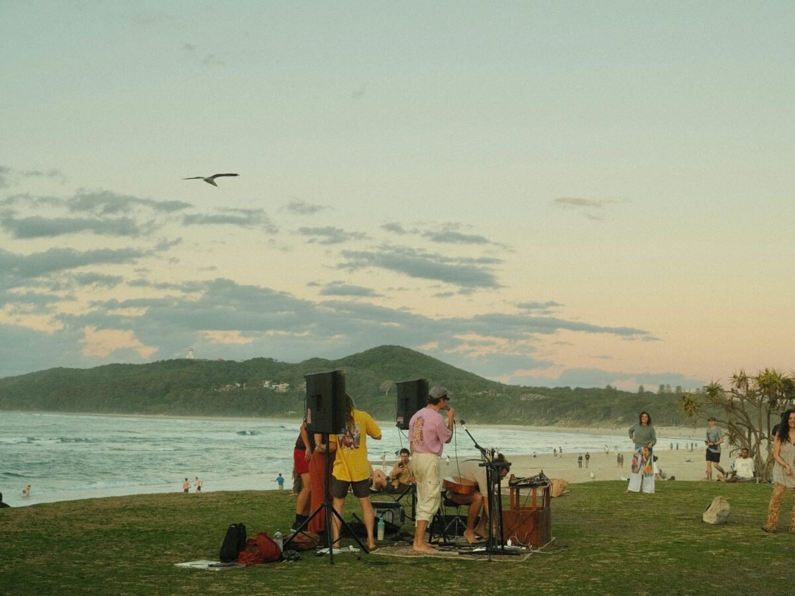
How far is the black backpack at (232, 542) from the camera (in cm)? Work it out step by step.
Edges: (240, 522), (227, 563)
Actual span ≈ 39.2 cm
Span in pixels = √((240 − 227)² + (563 − 522)²) = 43 px
Focal length ≈ 910 px
Depth = focal length × actual span ÷ span in pixels = 910 × 39.2 ÷ 43 = 829.6 cm
